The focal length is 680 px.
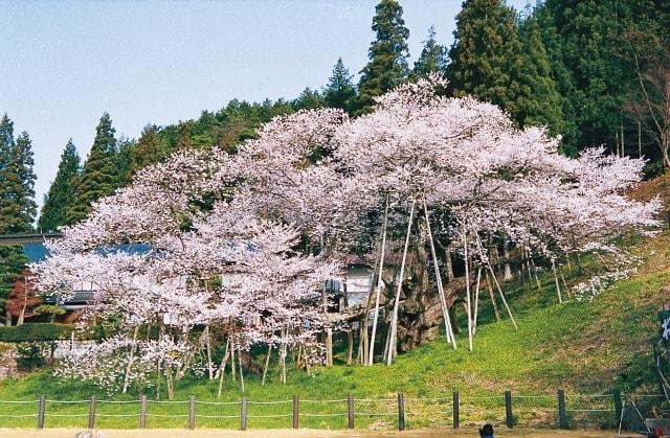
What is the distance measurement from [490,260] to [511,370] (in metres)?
9.41

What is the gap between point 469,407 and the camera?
19859mm

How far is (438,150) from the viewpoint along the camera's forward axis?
27.3 meters

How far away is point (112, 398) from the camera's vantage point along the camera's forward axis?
23.9m

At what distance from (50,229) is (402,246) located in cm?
3572

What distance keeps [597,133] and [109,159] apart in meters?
33.4

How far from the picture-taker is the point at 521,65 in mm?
38312

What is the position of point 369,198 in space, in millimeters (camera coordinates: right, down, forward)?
(1446, -890, 28734)

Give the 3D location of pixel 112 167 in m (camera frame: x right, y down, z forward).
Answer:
(-15.93, -3.67, 48.41)

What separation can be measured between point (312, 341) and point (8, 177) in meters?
35.1

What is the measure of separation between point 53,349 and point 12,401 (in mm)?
7195

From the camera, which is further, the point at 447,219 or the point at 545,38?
the point at 545,38

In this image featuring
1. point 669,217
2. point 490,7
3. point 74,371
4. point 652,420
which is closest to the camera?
point 652,420

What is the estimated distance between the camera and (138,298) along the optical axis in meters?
24.8

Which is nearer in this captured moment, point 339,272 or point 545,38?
point 339,272

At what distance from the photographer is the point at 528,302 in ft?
98.7

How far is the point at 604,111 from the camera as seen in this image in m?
41.2

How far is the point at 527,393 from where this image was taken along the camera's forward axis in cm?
2045

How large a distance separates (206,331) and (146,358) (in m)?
2.38

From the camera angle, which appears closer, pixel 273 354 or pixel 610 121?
pixel 273 354

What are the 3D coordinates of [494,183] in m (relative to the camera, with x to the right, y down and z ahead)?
(6.84, -1.52, 28.95)

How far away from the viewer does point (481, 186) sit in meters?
28.8

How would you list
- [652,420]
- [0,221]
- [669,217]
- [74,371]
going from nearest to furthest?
[652,420] < [74,371] < [669,217] < [0,221]
